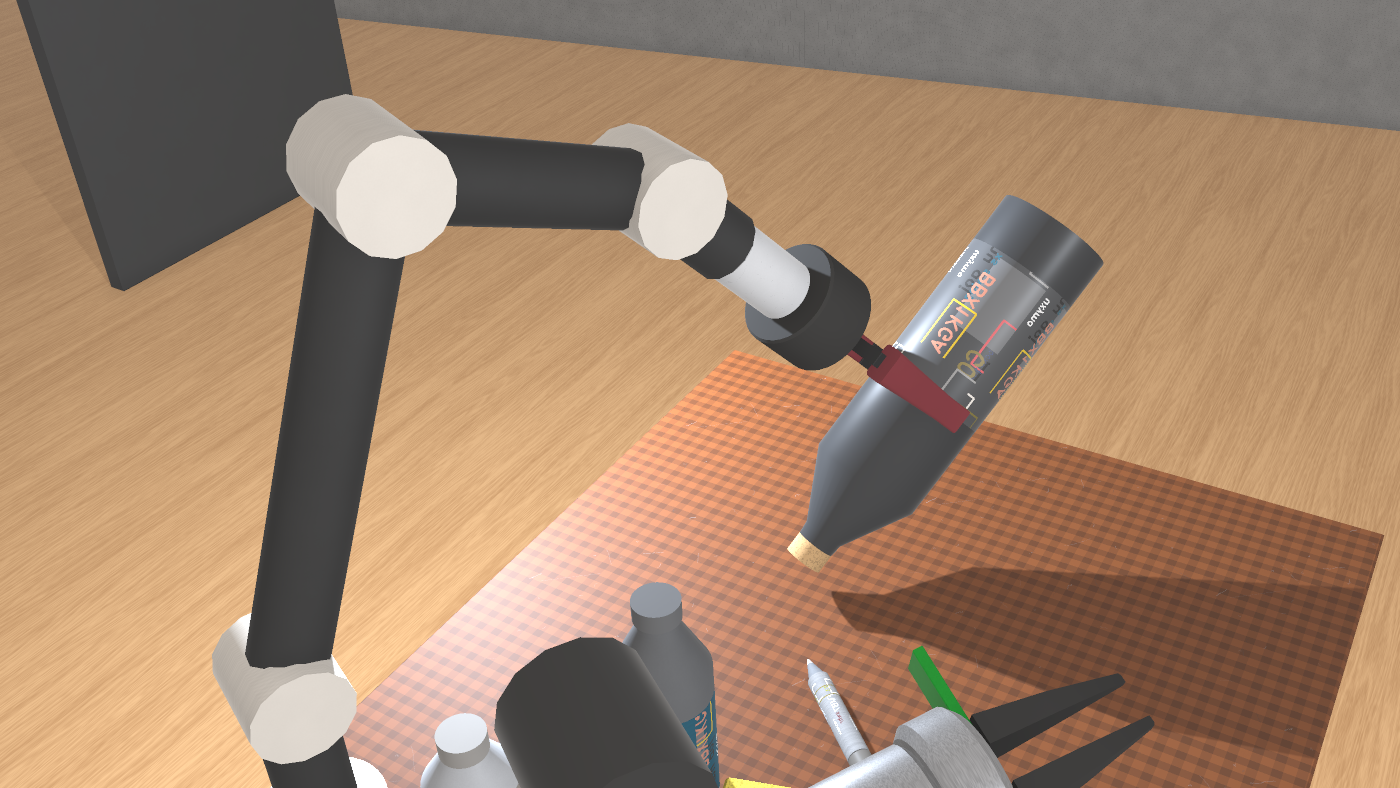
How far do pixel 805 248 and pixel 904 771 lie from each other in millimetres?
408

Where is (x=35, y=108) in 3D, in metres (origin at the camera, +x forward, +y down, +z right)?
(3.905, -0.829, -1.929)

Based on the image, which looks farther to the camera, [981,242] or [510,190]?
[981,242]

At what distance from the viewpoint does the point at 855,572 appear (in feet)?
3.462

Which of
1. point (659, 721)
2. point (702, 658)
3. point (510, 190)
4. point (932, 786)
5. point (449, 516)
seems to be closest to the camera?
point (659, 721)

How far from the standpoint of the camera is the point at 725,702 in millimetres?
949

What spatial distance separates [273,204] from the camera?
128.28 inches

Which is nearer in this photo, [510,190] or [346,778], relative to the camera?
[510,190]

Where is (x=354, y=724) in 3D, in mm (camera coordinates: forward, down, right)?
(947, 233, -243)

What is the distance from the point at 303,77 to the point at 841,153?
1.329m

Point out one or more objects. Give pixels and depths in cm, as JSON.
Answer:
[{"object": "marker", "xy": [837, 715], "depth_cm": 91.4}]

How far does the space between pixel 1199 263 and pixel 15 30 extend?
3.859 metres

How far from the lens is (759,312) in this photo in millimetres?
910

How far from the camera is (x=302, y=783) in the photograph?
80.2cm

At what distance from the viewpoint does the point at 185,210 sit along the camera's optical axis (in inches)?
119.69

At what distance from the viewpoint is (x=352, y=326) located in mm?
681

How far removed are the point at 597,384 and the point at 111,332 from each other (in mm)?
1070

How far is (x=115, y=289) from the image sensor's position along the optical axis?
2.970 meters
